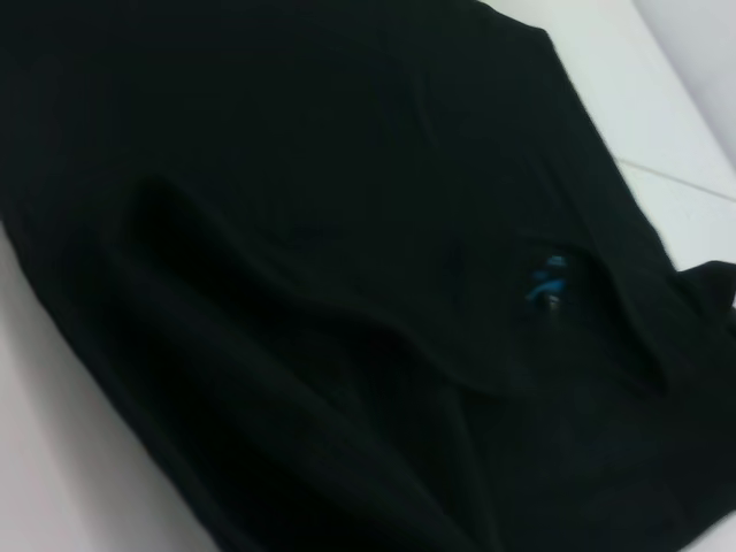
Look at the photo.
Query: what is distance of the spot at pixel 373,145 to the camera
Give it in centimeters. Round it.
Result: approx. 37 centimeters
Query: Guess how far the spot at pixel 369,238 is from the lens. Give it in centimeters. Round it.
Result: approx. 33 centimeters
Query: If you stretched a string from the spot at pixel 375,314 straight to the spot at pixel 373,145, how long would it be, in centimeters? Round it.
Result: approx. 12 centimeters
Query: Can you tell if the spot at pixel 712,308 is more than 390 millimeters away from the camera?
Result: yes
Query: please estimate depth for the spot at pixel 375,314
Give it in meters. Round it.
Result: approx. 0.29 meters
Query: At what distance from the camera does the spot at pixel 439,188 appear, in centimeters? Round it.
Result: approx. 39 centimeters
